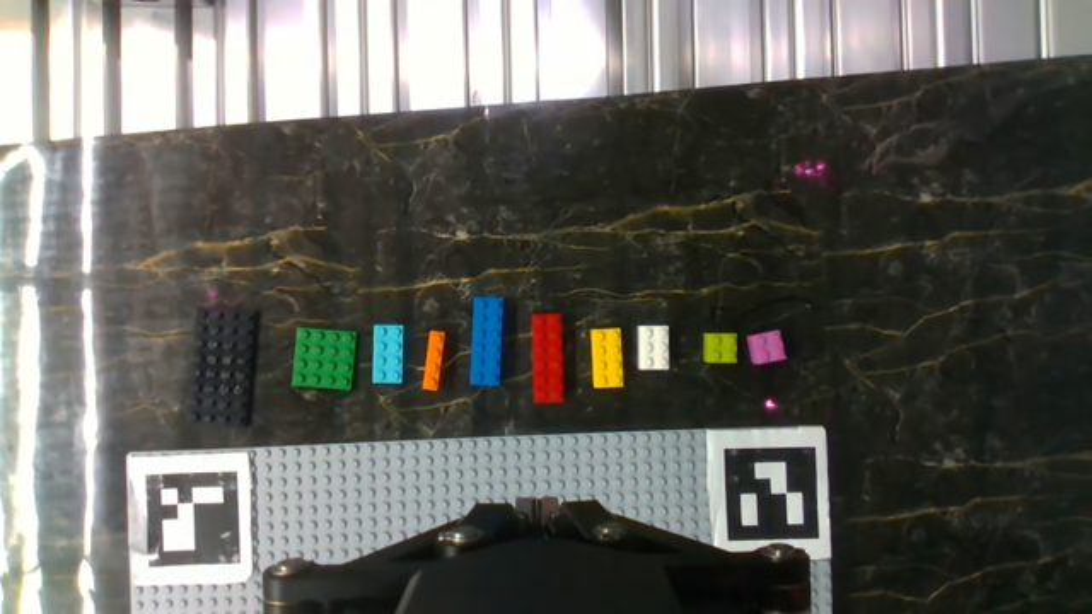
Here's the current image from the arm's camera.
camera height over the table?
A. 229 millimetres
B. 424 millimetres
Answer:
B
